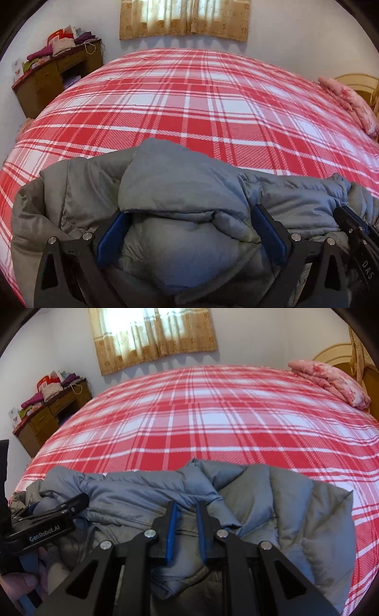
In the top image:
<question>Can you estimate how far the spot at x=194, y=288 is from the red plaid sheet seen at x=189, y=106? No need to be exact. Say it as you would aloud.</question>
<answer>Nine inches.</answer>
<question>How far does the camera sit from the spot at x=251, y=254? No need to be exact. Say it as you would aloud.</question>
<answer>Three inches.</answer>
<question>Measure the straight-line distance from the spot at x=251, y=275 to the grey puffer jacket seen at x=178, y=179. No need to be exact. Say it as you would aloud.</question>
<answer>Three inches.</answer>
<question>does the grey puffer jacket seen at x=178, y=179 sit further than 1 inch away from the lens</question>
<answer>Yes.</answer>
<question>So how far is the spot at x=287, y=182 from the spot at x=185, y=233? No need to be exact. Say it as you would aloud.</question>
<answer>Four inches.</answer>
